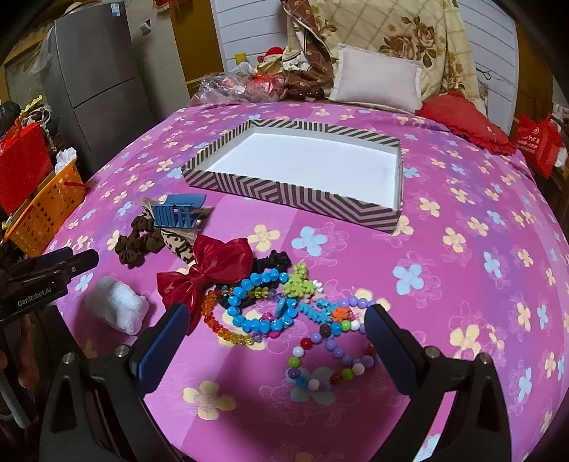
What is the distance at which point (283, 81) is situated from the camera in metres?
0.80

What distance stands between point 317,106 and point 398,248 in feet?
2.00

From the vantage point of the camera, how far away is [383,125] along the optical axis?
0.44 m

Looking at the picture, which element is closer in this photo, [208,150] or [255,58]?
[208,150]

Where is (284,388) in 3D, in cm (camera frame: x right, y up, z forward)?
(0.8, -11.4, 14.3)

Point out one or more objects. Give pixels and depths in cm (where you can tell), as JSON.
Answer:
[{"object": "striped box", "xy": [294, 197], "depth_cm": 25.8}, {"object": "grey fridge", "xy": [95, 82]}, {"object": "white fluffy scrunchie", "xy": [116, 309], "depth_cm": 17.2}, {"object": "red bow", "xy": [213, 269], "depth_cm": 20.5}, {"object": "orange basket", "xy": [46, 210]}, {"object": "brown scrunchie", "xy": [137, 243], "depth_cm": 24.2}]

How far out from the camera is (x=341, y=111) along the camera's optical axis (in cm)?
53.1

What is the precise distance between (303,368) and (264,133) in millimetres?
461

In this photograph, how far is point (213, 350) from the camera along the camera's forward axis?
169 mm

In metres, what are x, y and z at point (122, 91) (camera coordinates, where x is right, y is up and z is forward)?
(-0.952, 0.952, 0.856)

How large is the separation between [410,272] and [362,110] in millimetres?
580

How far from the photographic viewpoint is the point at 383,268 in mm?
202

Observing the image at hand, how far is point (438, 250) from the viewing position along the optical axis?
0.20 meters

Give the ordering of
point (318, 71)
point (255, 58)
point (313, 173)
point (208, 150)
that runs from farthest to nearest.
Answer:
point (255, 58), point (318, 71), point (208, 150), point (313, 173)

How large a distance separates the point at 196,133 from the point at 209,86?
413mm

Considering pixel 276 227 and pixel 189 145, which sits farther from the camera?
pixel 189 145

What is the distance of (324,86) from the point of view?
75.3 cm

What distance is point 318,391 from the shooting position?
13.8cm
